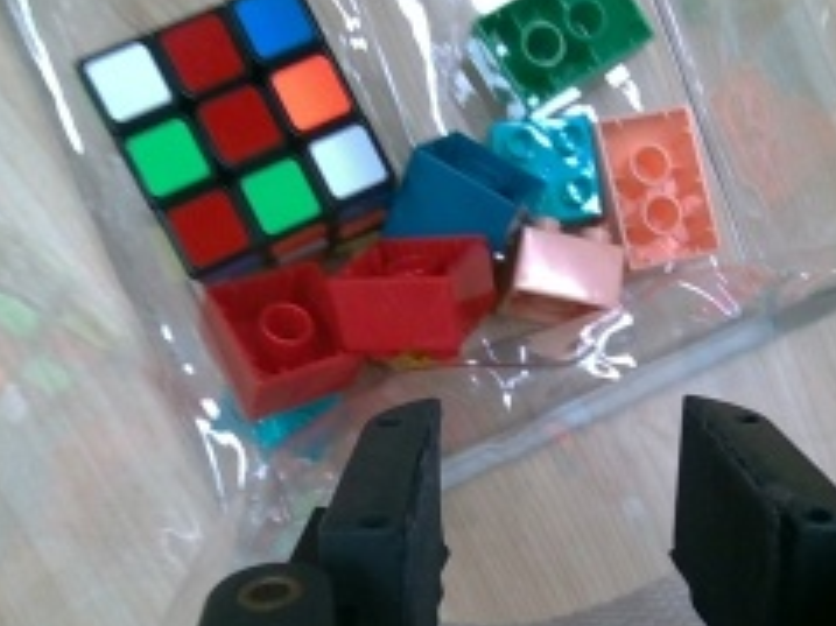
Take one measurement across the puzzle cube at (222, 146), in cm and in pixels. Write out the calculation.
Real span ~ 5.4 cm
Opposite edges: (140, 188), (347, 85)
Apparent span = sqrt((347 - 140)**2 + (188 - 85)**2) = 231 px
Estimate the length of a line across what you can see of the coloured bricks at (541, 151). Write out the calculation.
Real span ~ 3.2 cm
Opposite edges: (536, 115), (552, 219)
Apparent span = sqrt((552 - 536)**2 + (219 - 115)**2) = 105 px
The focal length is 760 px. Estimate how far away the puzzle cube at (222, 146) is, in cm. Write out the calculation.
Depth = focal length * real span / apparent span = 760 * 5.4 / 231 = 17.8 cm
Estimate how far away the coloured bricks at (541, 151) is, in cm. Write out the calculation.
Depth = focal length * real span / apparent span = 760 * 3.2 / 105 = 23.2 cm
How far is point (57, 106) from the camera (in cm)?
22.3
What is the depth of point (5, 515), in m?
0.225
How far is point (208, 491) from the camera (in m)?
0.236
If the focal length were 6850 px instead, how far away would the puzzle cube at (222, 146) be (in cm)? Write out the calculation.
Depth = focal length * real span / apparent span = 6850 * 5.4 / 231 = 160.1 cm
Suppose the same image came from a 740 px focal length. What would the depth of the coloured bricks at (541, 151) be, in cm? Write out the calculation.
Depth = focal length * real span / apparent span = 740 * 3.2 / 105 = 22.6 cm
